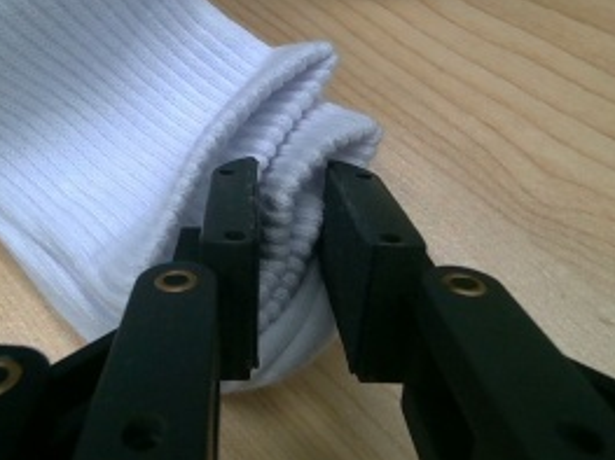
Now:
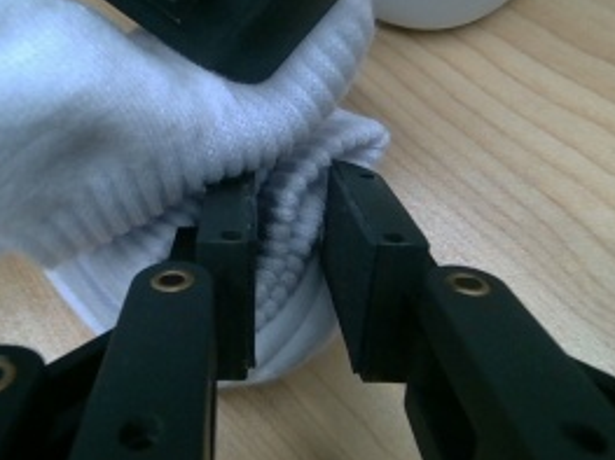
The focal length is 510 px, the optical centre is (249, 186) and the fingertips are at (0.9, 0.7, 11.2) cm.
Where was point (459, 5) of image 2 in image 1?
out of view
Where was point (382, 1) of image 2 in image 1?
out of view
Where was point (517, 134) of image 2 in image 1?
[456, 71]
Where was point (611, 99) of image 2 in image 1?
[538, 35]
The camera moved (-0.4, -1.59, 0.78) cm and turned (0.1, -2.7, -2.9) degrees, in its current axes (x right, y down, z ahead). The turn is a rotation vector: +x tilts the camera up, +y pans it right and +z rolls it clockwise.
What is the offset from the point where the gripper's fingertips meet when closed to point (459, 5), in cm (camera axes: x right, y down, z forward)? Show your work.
Match in image 1: out of view, so can't triangulate
Depth ≈ 14.0 cm
Right of the camera = (x − centre x) × depth ÷ focal length = (459 − 249) × 14.0 ÷ 510 = 5.8 cm
Down from the camera = (y − centre y) × depth ÷ focal length = (5 − 186) × 14.0 ÷ 510 = -5.0 cm
Offset = (right, down, depth) − fingertips = (5.8, -5.0, 14.0) − (0.9, 0.7, 11.2) = (4.9, -5.7, 2.8) cm
Between the fingers? no
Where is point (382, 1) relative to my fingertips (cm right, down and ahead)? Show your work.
Match in image 1: out of view, so can't triangulate
Depth ≈ 14.4 cm
Right of the camera = (x − centre x) × depth ÷ focal length = (382 − 249) × 14.4 ÷ 510 = 3.8 cm
Down from the camera = (y − centre y) × depth ÷ focal length = (1 − 186) × 14.4 ÷ 510 = -5.2 cm
Offset = (right, down, depth) − fingertips = (3.8, -5.2, 14.4) − (0.9, 0.7, 11.2) = (2.9, -5.9, 3.2) cm
Between the fingers? no
